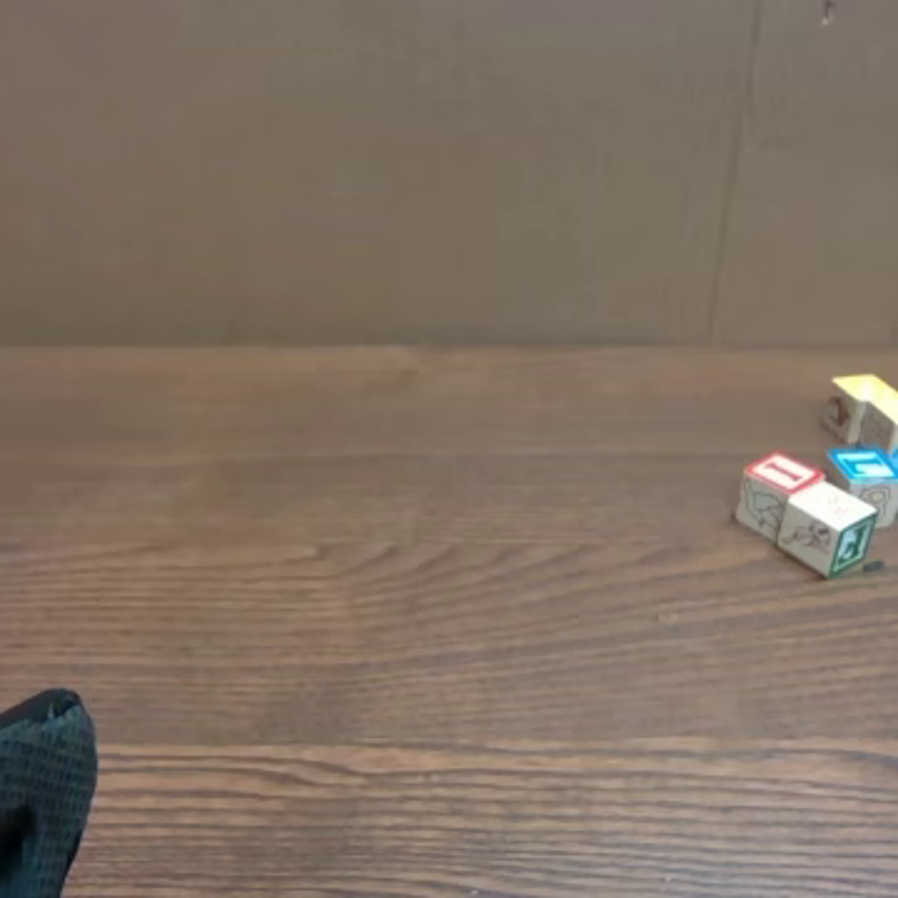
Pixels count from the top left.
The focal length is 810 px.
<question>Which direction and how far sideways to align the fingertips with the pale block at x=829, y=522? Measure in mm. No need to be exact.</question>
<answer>150 right</answer>
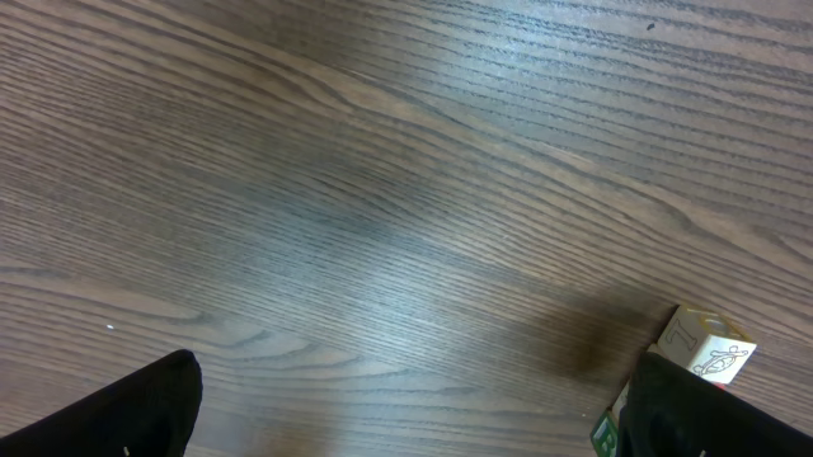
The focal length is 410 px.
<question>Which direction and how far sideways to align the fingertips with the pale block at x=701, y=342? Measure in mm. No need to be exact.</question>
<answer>165 right</answer>
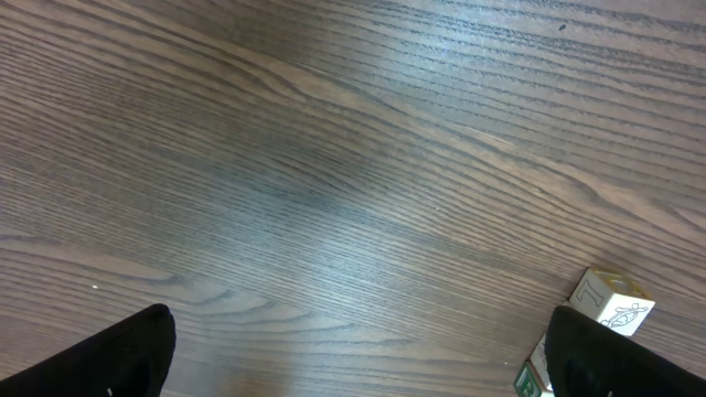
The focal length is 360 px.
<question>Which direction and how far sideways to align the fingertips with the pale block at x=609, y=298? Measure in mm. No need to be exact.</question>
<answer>165 right</answer>
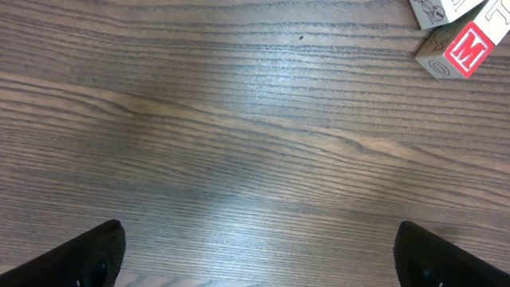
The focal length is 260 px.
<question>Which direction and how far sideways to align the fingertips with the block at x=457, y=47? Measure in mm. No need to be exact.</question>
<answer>148 right</answer>
